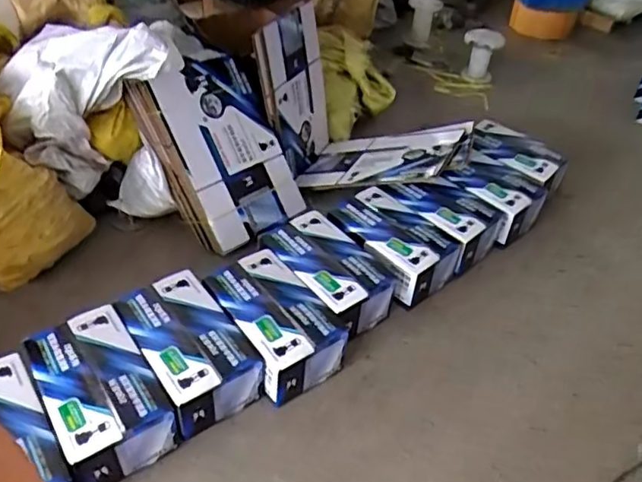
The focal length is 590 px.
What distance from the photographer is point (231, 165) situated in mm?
1901

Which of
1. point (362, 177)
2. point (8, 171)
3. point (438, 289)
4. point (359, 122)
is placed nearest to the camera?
point (8, 171)

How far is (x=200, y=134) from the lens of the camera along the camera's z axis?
6.009 feet

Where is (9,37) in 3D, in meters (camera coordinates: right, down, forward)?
(-0.993, -0.649, 1.909)

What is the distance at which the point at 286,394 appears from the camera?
1.558 m

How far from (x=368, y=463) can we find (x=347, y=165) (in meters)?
1.163

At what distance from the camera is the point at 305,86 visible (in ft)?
6.625

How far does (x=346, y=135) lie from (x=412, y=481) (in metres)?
1.382

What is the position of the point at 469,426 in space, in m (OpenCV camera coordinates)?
(0.407, 0.509, 1.618)

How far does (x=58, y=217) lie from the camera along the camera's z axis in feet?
5.839

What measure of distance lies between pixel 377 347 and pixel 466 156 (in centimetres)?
83.8

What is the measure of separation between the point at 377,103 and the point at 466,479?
1.544 metres

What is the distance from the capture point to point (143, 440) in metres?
1.339

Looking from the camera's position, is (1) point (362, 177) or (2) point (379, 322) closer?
(2) point (379, 322)

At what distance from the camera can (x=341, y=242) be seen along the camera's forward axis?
1.820 metres

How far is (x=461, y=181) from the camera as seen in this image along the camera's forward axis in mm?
2091

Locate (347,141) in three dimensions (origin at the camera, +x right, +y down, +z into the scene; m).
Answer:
(0.106, -0.395, 2.331)

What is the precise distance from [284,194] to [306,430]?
80.0 centimetres

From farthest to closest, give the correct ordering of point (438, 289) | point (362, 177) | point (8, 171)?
point (362, 177) > point (438, 289) > point (8, 171)

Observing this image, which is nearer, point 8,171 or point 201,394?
point 201,394

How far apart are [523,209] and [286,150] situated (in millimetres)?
886

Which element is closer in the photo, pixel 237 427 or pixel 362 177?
pixel 237 427

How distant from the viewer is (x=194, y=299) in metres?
1.600
